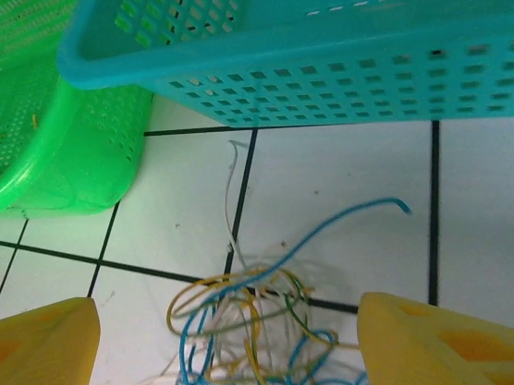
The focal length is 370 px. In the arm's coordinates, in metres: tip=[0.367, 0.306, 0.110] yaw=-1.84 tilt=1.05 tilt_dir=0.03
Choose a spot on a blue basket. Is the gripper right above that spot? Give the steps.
Blue basket: pixel (258, 40)
Going straight down, the gripper lands at: (323, 343)
Offset right in the picture ~ 0.020 m, after correcting for the viewing angle (in raw pixels, the point is left of the landing spot)
Offset up in the picture ~ 0.076 m
Picture right, in the arm's axes = (cos(yaw), sin(yaw)) = (cos(-1.84), sin(-1.84)) = (-0.266, -0.964)
Picture up, in the arm's axes = (-sin(yaw), cos(yaw)) = (0.964, -0.266)
Move = offset right * picture right + offset up * picture up = 0.020 * (-0.266, -0.964) + 0.076 * (0.964, -0.266) = (0.068, -0.039) m
New position = tip + move = (0.367, 0.306) + (0.068, -0.039) = (0.435, 0.267) m
Length of the move = sqrt(0.068**2 + (-0.039)**2) = 0.078 m
Lined up (within 0.02 m)? 0.078 >= 0.02, so no
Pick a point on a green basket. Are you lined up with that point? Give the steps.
Green basket: pixel (77, 169)
Going straight down, the gripper lands at: (323, 343)
Offset right in the picture ~ -0.108 m
Offset up in the picture ~ 0.092 m
Picture right, in the arm's axes = (cos(yaw), sin(yaw)) = (cos(-1.84), sin(-1.84)) = (-0.266, -0.964)
Picture up, in the arm's axes = (-sin(yaw), cos(yaw)) = (0.964, -0.266)
Move = offset right * picture right + offset up * picture up = -0.108 * (-0.266, -0.964) + 0.092 * (0.964, -0.266) = (0.117, 0.080) m
New position = tip + move = (0.367, 0.306) + (0.117, 0.080) = (0.484, 0.386) m
Length of the move = sqrt(0.117**2 + 0.080**2) = 0.142 m
Lined up (within 0.02 m)? 0.142 >= 0.02, so no
